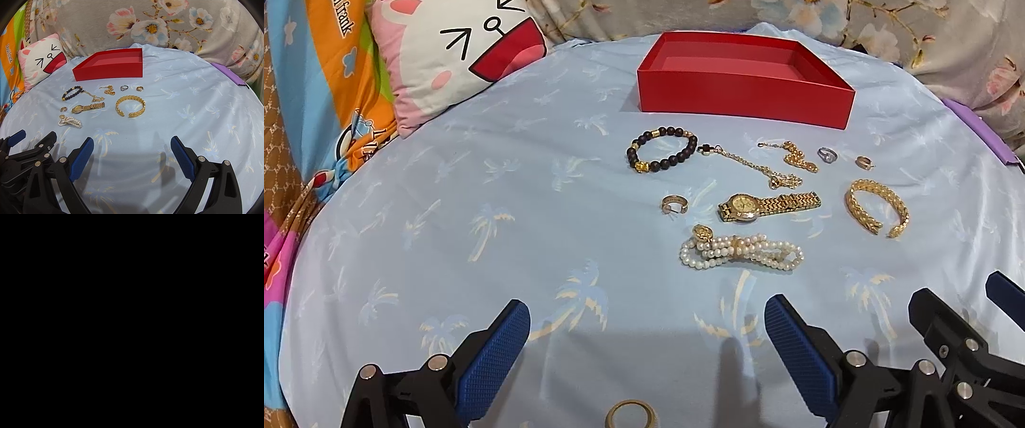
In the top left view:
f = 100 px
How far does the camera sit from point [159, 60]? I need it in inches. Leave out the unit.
16.2
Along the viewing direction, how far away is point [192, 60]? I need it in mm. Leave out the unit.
417
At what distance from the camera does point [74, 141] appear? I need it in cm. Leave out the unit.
15.0
